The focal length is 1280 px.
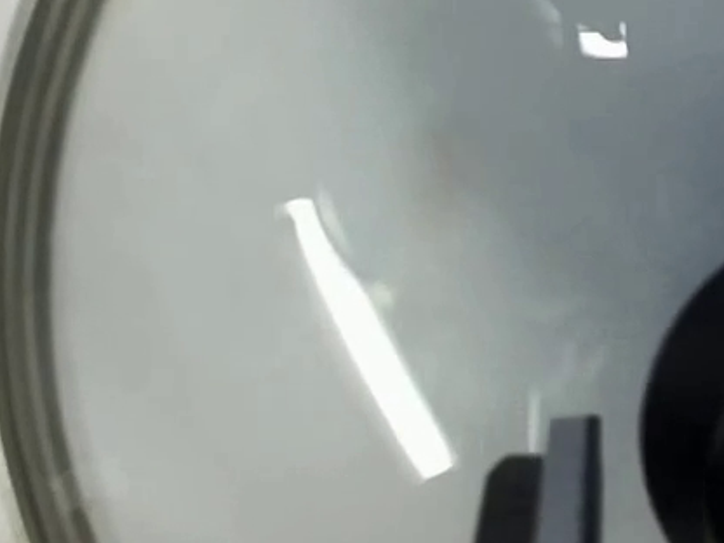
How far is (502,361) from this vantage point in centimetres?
19.5

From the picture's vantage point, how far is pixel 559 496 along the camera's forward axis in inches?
5.46

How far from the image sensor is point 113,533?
0.21 m

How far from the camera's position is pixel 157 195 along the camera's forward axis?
198mm

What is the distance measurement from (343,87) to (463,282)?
3.3 centimetres

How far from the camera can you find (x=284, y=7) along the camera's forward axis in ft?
0.62

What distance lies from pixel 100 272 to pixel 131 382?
0.057ft

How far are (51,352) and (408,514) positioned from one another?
0.06m

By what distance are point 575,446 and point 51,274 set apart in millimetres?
90

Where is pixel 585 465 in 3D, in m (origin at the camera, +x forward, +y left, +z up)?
(0.145, -0.026, -0.022)

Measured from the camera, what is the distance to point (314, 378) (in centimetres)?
20.1

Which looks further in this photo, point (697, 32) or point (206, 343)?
point (206, 343)

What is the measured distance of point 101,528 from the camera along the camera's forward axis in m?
0.21

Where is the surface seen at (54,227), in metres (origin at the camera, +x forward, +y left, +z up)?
(0.201, 0.044, 0.006)

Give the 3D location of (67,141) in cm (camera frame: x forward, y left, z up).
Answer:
(19.8, 4.1, 1.8)

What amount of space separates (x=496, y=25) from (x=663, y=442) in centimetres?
6.4

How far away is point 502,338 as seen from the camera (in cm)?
19.4

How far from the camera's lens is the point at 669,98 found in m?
0.18

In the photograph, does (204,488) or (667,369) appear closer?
(667,369)

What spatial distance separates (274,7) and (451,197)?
0.04 meters
